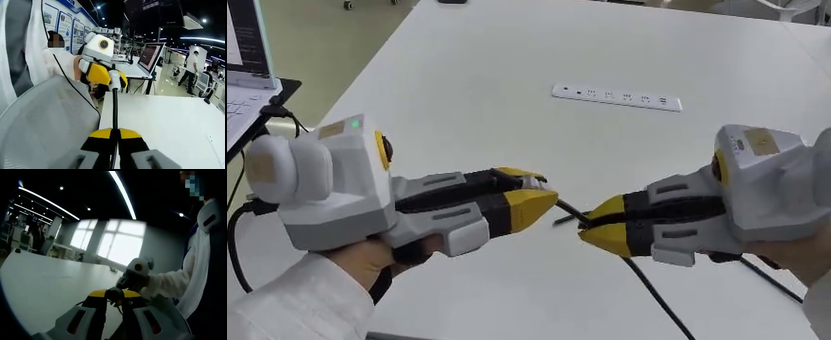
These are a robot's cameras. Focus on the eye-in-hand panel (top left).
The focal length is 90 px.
Determine whether the spot at pixel (50, 27) is positioned farther from the camera than the spot at pixel (63, 62). Yes or no? Yes
Check which of the spot at pixel (183, 46) and the spot at pixel (84, 13) is farther from the camera. The spot at pixel (183, 46)
Now find how far the spot at pixel (63, 62) is from the spot at pixel (50, 27). A rough figure will do. 173 cm
